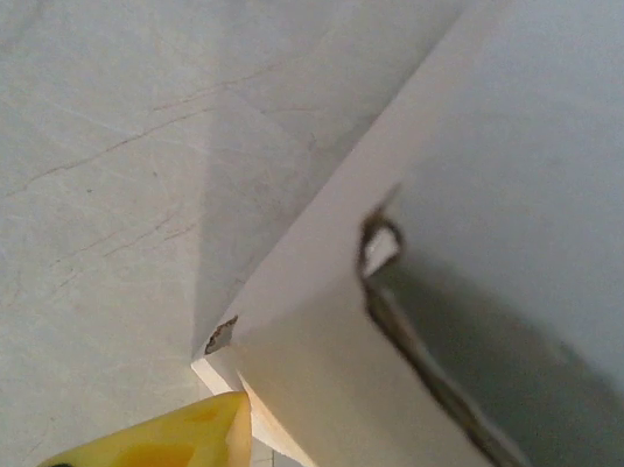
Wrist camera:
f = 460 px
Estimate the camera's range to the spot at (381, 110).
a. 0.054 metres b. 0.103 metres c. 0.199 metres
c
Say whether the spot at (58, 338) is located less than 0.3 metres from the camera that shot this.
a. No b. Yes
b
